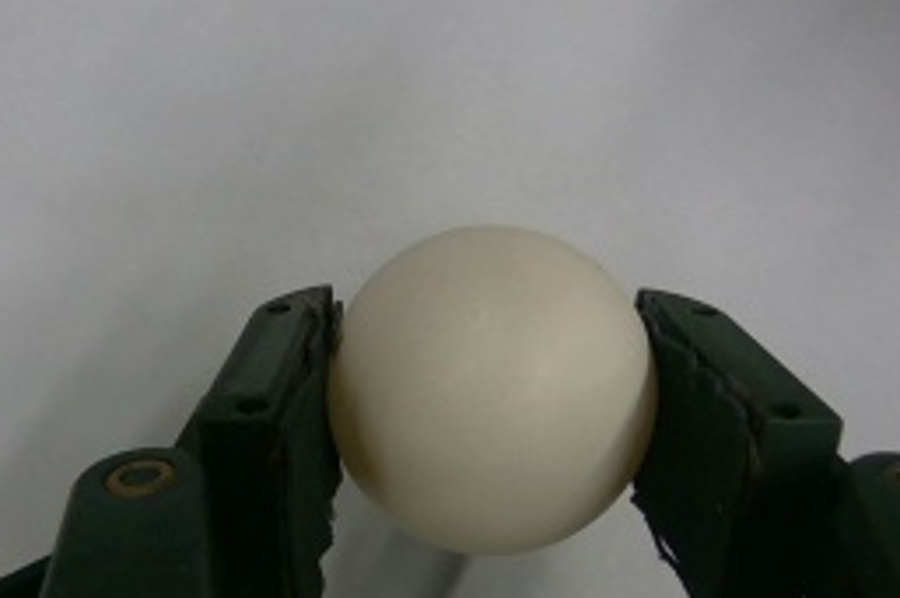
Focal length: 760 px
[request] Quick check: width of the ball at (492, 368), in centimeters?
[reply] Probably around 3 cm.
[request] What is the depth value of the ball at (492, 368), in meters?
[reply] 0.07 m.
